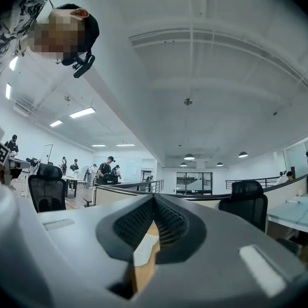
Q1. Which sits closer to the camera, the point at x=218, y=122 or the point at x=115, y=138, in this frame?
A1. point at x=218, y=122

Q2. Which is more close to camera, the point at x=191, y=100 or the point at x=147, y=169?
A2. point at x=191, y=100

Q3. How far away from the viewer does the point at x=208, y=144 sit (feet)?
A3. 16.4

Q4. Nearer to camera: the point at x=206, y=116, or the point at x=109, y=141?
A4. point at x=206, y=116

